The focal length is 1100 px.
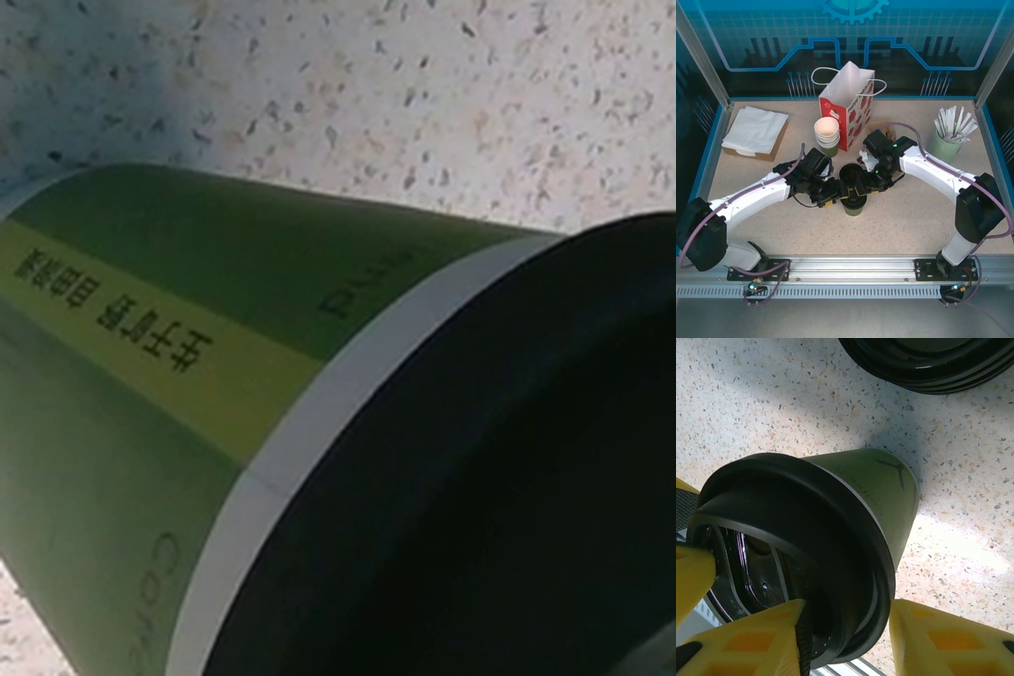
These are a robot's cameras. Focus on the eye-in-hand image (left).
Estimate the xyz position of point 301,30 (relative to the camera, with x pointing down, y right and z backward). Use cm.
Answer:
(-5.3, -0.7, -19.7)

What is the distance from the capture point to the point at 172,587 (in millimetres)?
92

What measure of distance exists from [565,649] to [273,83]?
0.452ft

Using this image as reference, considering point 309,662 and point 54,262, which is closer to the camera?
point 309,662

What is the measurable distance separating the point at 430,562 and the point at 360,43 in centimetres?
14.1

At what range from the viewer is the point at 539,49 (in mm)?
238

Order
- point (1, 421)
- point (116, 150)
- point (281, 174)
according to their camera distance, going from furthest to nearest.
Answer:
point (281, 174)
point (116, 150)
point (1, 421)

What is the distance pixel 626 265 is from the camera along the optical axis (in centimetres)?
9.4

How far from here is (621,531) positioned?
0.084 m

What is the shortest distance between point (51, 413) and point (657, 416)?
0.205 ft

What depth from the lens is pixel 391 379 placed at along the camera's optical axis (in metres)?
0.089

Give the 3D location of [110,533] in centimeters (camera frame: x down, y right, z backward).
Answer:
(1.9, -2.2, -10.1)

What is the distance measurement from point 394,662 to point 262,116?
0.432ft

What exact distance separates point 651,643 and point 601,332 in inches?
0.97

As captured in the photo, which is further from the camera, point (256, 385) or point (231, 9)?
point (231, 9)

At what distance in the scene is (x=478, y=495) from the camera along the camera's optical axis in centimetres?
8.7

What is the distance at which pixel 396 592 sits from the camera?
0.279 feet

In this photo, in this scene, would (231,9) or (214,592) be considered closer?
(214,592)

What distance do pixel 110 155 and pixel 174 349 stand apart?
0.270 feet

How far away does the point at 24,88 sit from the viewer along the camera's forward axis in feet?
0.548

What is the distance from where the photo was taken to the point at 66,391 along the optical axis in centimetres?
11.6

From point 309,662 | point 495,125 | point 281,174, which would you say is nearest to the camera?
point 309,662

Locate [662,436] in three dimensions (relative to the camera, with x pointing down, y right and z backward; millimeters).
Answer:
(8, 25, -89)
